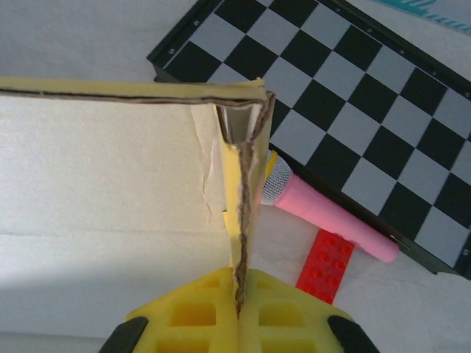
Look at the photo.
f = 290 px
If this image is rotated 90 degrees clockwise, would the pink toy microphone end up above or below the gripper?
Below
Coming at the pink toy microphone from the side opposite the gripper: is that from the right or left in the image?
Right
Where should a robot be, left or right of the red brick at (328,265), to pull it away from the side edge of the picture it's nearest?
Left
